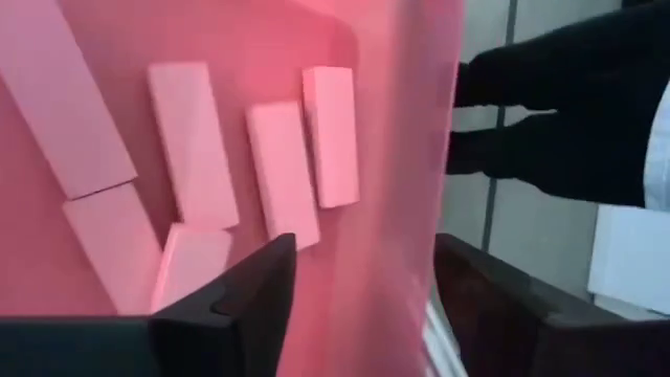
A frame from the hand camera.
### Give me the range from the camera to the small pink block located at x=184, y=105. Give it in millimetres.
143 millimetres.

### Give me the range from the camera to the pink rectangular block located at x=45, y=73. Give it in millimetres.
125 millimetres.

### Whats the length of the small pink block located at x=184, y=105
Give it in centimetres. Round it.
7 centimetres.

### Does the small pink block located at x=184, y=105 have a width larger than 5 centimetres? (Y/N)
N.

